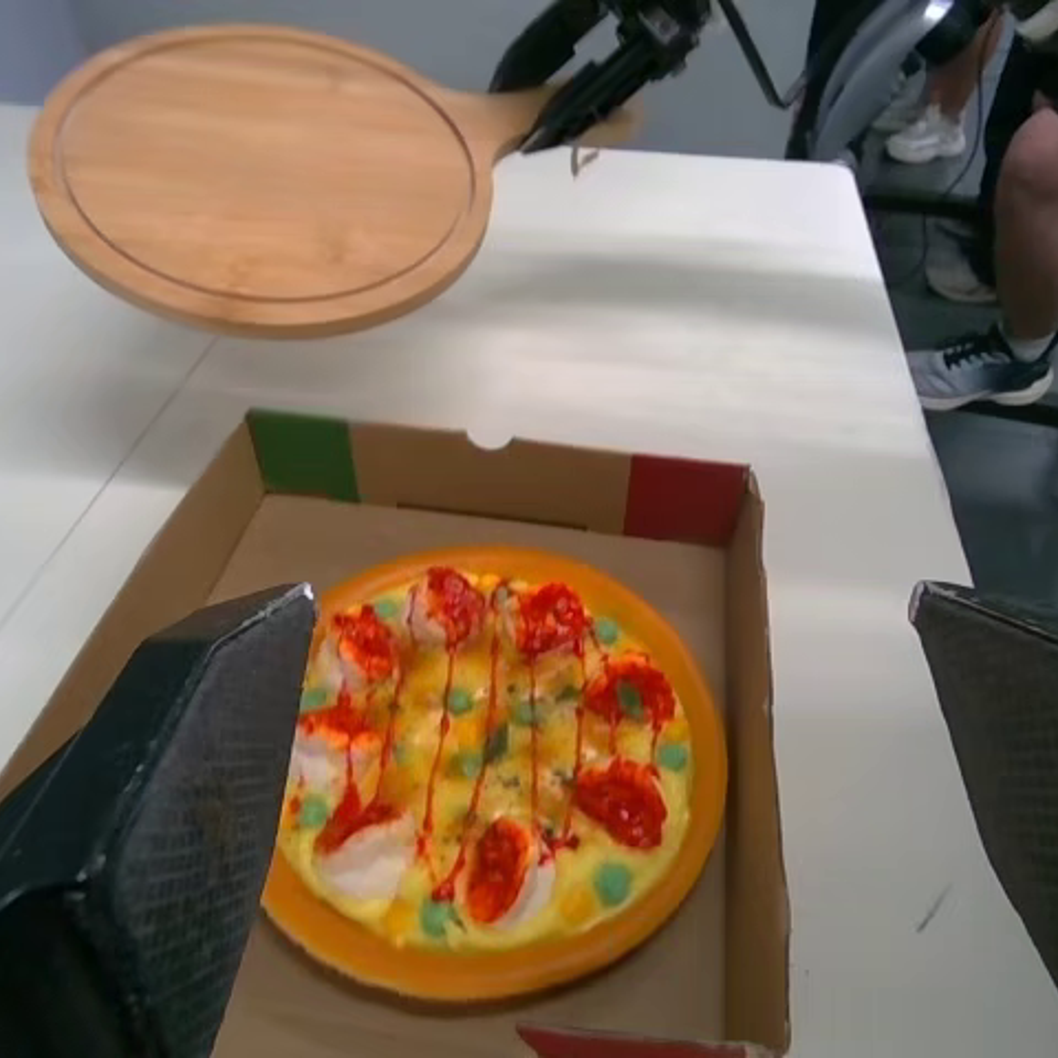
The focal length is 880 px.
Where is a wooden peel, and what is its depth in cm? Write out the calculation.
Pixel: (265, 181)
Endpoints: (33, 129), (482, 230)
Apparent size = √((482 − 33)² + (230 − 129)²) = 460 px
Real size ≈ 19.5 cm
Depth = focal length × real size / apparent size = 880 × 19.5 / 460 = 37.3 cm
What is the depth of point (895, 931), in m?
0.272
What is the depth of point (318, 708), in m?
0.296
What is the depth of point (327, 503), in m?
0.398
